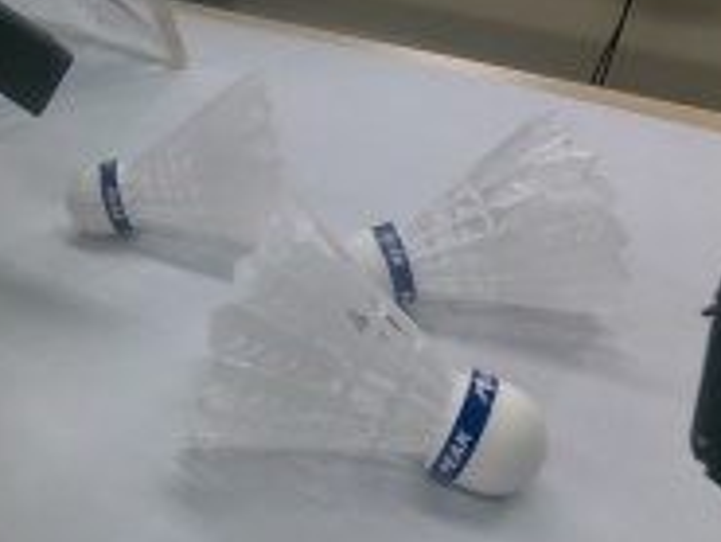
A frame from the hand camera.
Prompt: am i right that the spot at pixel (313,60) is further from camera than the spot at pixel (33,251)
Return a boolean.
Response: True

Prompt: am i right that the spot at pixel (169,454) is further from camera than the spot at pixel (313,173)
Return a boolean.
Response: False

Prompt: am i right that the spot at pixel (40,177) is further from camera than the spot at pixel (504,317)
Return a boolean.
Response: True

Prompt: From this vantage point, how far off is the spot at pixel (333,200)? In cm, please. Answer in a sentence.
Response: In camera coordinates, the spot at pixel (333,200) has a depth of 33.8 centimetres.

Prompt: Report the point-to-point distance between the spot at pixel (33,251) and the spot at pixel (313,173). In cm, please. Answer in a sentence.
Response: Taking depth into account, the spot at pixel (33,251) and the spot at pixel (313,173) are 12.7 centimetres apart.

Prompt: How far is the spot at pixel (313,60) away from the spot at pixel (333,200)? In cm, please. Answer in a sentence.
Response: The distance from the spot at pixel (313,60) to the spot at pixel (333,200) is 19.3 centimetres.

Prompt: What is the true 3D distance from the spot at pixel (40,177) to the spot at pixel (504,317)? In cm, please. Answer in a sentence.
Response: The real-world distance between the spot at pixel (40,177) and the spot at pixel (504,317) is approximately 19.2 centimetres.

